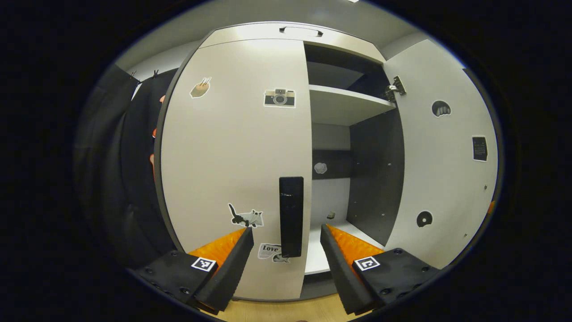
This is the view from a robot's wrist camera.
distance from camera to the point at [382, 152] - 33.3cm
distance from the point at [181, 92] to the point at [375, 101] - 41.3cm
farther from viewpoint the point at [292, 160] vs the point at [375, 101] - the point at [375, 101]
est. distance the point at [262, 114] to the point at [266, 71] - 9.6cm
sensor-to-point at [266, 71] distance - 19.4cm
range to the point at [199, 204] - 19.2cm
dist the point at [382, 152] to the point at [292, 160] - 29.4cm
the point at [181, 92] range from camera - 18.0cm
